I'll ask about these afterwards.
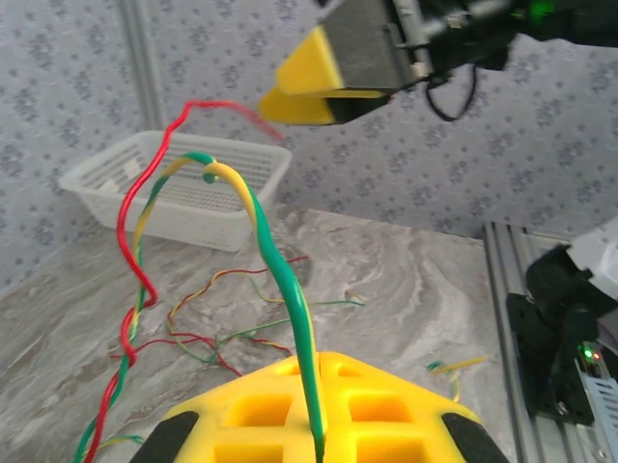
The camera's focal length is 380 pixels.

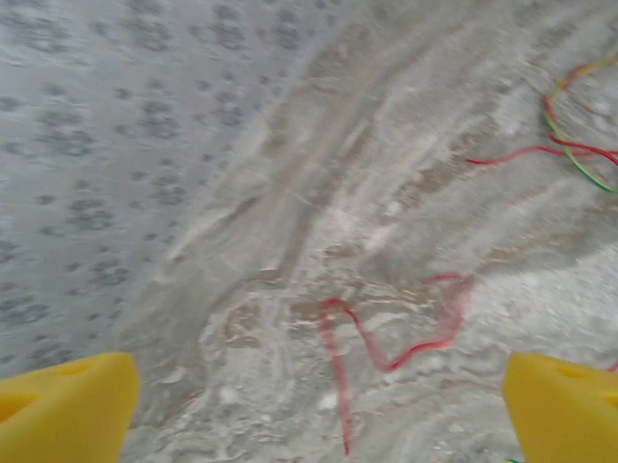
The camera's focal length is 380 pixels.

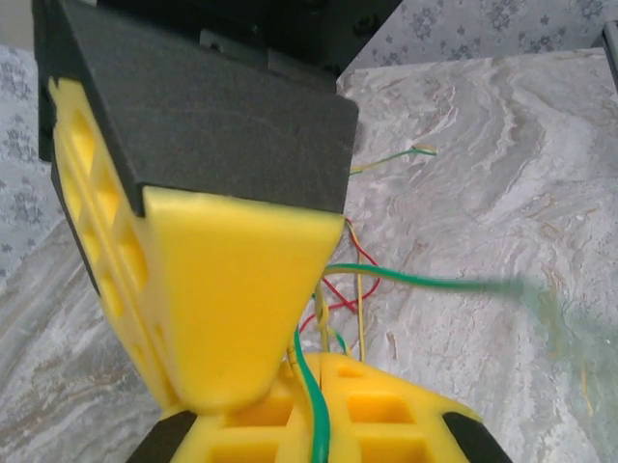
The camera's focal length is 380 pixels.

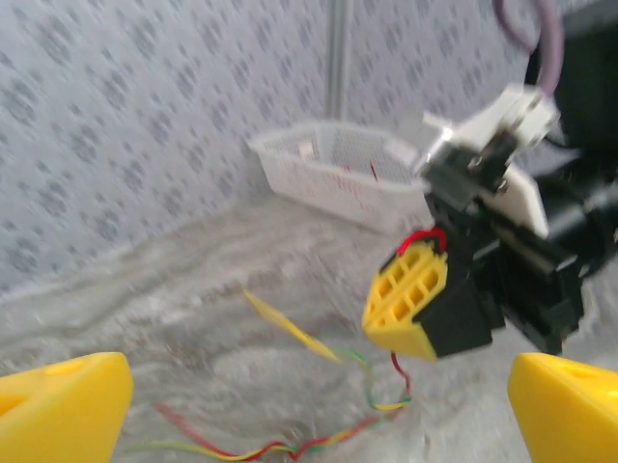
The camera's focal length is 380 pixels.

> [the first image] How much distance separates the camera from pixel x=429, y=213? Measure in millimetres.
791 mm
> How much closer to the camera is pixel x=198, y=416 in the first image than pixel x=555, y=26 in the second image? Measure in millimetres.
305 mm
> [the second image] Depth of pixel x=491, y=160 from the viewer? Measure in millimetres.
354 mm
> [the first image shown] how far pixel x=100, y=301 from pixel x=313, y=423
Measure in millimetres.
587 mm
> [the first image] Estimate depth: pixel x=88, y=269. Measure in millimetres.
606 mm
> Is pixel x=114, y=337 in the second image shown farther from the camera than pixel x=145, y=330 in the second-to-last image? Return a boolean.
true
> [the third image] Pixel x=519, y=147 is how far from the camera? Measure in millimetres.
413 mm
